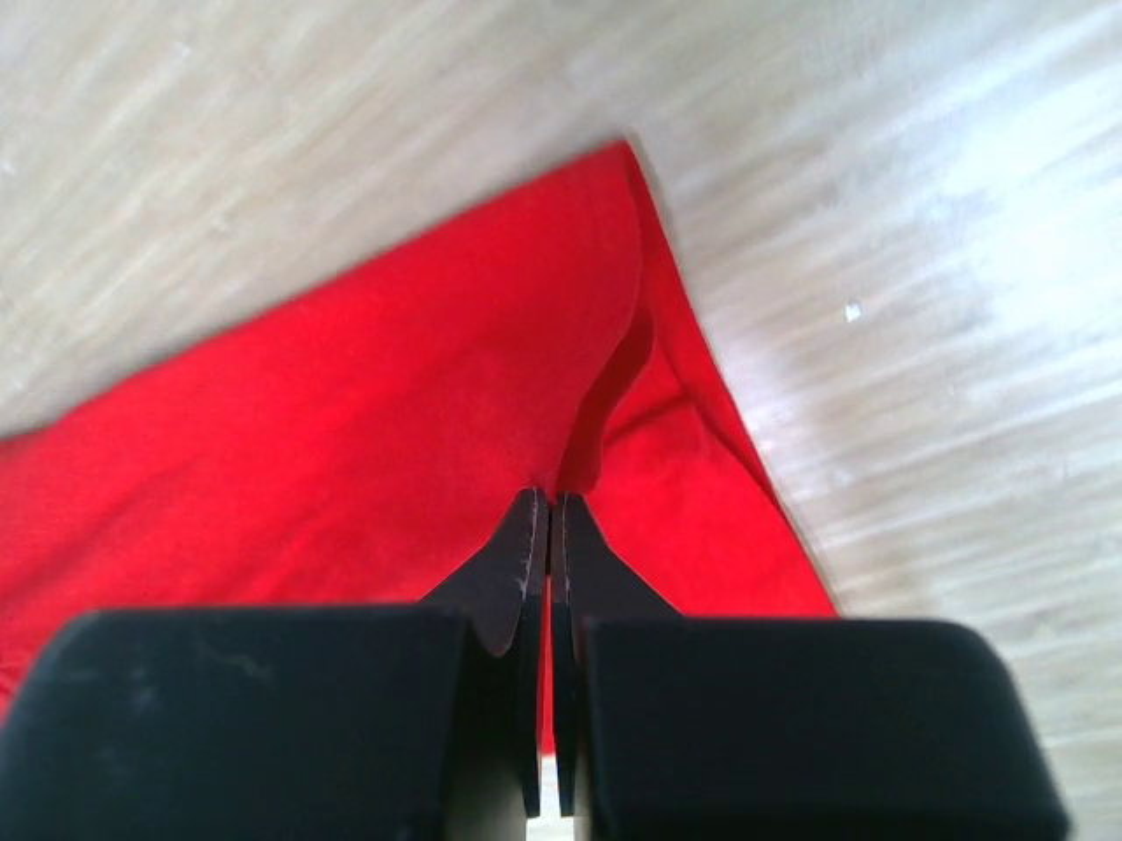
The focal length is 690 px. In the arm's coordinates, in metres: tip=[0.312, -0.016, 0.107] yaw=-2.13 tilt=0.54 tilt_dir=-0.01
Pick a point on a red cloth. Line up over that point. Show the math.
Red cloth: at (353, 440)
Going straight down, the gripper lands at: (635, 372)
Error right in the picture ≈ -0.112 m
Error up in the picture ≈ -0.040 m
Picture right, in the arm's axes = (cos(yaw), sin(yaw)) = (cos(-2.13), sin(-2.13)) = (-0.531, -0.848)
Picture up, in the arm's axes = (-sin(yaw), cos(yaw)) = (0.848, -0.531)
Move = error right × picture right + error up × picture up = -0.112 × (-0.531, -0.848) + (-0.040) × (0.848, -0.531) = (0.026, 0.116) m
Goal = tip + move = (0.312, -0.016) + (0.026, 0.116) = (0.338, 0.100) m
Length of the move = √(0.026² + 0.116²) = 0.119 m
Already lined up (within 0.02 m)? 0.119 ≥ 0.02, so no
